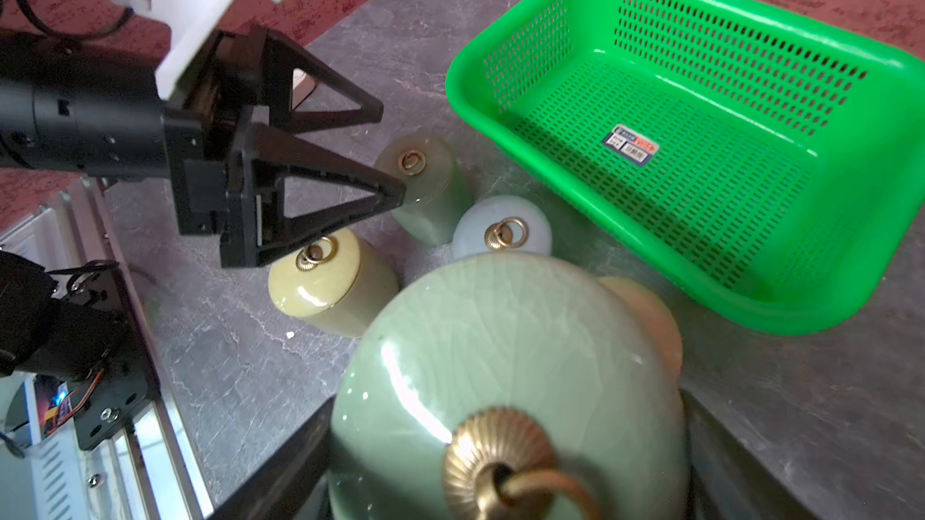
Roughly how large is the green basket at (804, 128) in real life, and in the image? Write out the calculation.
Actual size ≈ 37.4 cm
Opposite edges: (509, 10), (903, 234)
Apparent size = √((903 − 509)² + (234 − 10)²) = 453 px
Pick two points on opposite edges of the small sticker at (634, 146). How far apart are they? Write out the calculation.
Actual size ≈ 5.3 cm
Opposite edges: (611, 132), (652, 157)
Apparent size = √((652 − 611)² + (157 − 132)²) = 48 px
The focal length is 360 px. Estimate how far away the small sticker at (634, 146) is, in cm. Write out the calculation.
Depth = focal length × actual size ÷ apparent size = 360 × 5.3 ÷ 48 = 39.8 cm
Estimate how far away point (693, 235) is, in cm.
34.5
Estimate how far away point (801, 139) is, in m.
0.36
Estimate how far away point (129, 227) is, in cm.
48.2
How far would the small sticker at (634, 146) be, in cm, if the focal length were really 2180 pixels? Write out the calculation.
Depth = focal length × actual size ÷ apparent size = 2180 × 5.3 ÷ 48 = 240.7 cm
